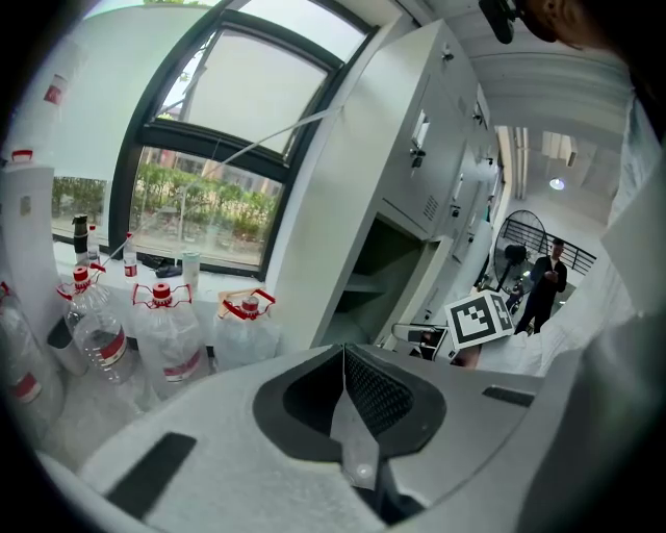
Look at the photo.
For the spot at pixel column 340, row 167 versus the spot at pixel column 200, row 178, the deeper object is the spot at pixel column 200, row 178.
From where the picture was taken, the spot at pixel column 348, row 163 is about 15.4 inches away.
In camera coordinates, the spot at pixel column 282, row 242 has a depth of 31.7 inches.
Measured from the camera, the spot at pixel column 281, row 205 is 32.2 inches away.
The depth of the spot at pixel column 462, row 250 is 27.8 inches.
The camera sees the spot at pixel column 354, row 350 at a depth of 3.8 inches.
